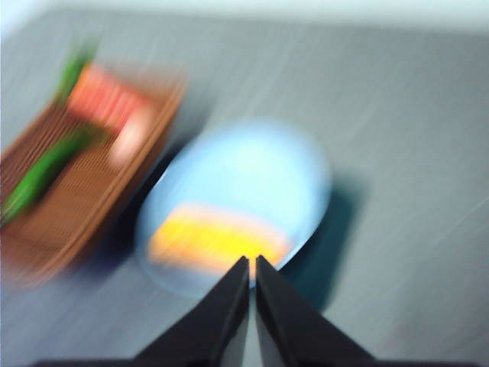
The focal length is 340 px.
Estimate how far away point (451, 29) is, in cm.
54.4
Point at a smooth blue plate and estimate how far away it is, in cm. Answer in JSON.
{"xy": [255, 167], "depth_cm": 42.9}
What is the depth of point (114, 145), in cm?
48.2
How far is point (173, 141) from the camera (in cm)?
49.9
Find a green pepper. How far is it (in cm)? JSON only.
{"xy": [41, 175], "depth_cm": 43.6}
